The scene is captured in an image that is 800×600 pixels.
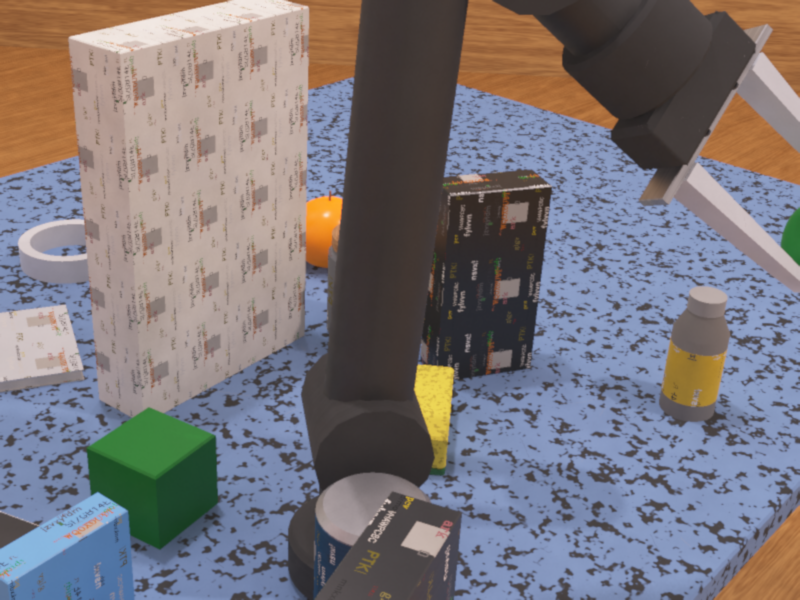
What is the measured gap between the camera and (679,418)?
0.952 m

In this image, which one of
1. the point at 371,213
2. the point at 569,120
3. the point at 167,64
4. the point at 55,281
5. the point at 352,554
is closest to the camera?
the point at 352,554

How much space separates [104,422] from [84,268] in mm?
249

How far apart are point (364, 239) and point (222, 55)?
28.1 cm

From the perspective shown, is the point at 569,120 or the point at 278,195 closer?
the point at 278,195

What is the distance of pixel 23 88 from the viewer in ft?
12.705

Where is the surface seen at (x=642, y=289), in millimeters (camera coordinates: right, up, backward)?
(245, 11, -1162)

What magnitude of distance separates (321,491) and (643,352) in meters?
0.425

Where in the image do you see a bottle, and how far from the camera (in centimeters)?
(696, 357), 92.3 centimeters

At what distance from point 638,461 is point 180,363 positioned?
1.215 ft

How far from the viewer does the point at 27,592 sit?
652mm

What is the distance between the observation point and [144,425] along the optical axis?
0.799 m

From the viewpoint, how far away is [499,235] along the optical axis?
3.070ft

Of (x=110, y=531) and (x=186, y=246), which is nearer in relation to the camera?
(x=110, y=531)

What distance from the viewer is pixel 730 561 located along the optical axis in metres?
0.804

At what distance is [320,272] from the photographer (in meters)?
1.159

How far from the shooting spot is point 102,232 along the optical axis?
0.851 metres

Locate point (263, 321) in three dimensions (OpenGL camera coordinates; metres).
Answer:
(-0.117, -0.018, -0.988)
